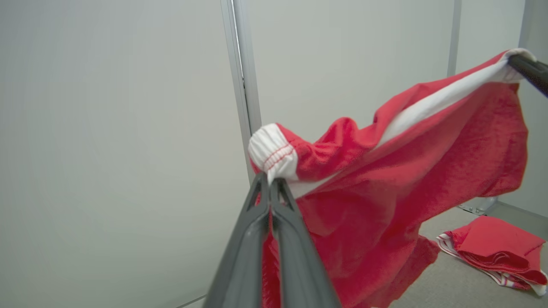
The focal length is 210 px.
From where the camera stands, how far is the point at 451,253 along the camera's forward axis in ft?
1.433

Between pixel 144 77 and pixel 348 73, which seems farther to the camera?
pixel 348 73

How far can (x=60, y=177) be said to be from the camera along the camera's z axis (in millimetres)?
481

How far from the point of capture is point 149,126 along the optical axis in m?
0.543

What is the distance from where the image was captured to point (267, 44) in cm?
62.0

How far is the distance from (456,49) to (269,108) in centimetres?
98.5

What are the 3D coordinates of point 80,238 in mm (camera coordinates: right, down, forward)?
(-511, 198, 530)

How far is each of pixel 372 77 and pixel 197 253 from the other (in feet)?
3.025

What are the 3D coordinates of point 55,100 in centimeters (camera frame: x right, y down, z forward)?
(-48.8, -14.2, 44.3)

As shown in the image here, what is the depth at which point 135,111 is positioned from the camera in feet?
1.707

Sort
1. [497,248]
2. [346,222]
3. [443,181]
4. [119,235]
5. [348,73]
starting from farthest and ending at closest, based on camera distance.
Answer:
[348,73] → [119,235] → [497,248] → [443,181] → [346,222]

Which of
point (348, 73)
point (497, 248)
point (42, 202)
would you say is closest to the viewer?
point (497, 248)

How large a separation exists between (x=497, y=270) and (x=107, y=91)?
893 millimetres

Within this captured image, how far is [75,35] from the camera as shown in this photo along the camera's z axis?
430 millimetres

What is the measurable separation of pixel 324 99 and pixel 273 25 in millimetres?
297

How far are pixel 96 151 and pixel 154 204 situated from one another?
197 mm

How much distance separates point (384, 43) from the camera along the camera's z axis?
0.810 m

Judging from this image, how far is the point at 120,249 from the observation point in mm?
582

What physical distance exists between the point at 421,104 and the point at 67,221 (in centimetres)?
75.1

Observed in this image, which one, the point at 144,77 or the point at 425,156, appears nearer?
the point at 425,156

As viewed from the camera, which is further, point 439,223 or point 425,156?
point 439,223

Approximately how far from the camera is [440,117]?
0.149m

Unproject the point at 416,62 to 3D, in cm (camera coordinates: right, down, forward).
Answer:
(63.6, -45.3, 91.3)
